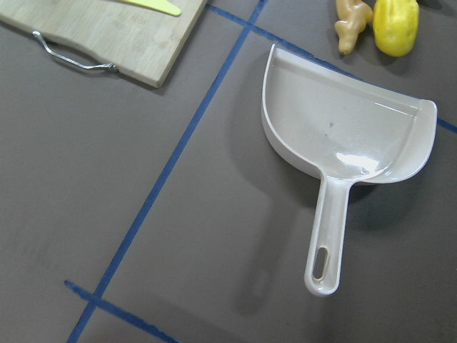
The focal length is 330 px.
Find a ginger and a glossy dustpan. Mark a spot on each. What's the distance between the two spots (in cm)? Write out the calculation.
Ginger: pixel (354, 13), depth ~ 46.0 cm
Glossy dustpan: pixel (348, 131), depth ~ 44.1 cm
Offset across the image ~ 16.7 cm
Depth offset = 46.0 - 44.1 = 1.9 cm
Distance = sqrt(offset across the image**2 + depth offset**2) = sqrt(16.7**2 + 1.9**2) = 16.8 cm
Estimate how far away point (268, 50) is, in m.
0.460
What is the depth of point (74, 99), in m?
0.415
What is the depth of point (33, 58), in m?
0.422
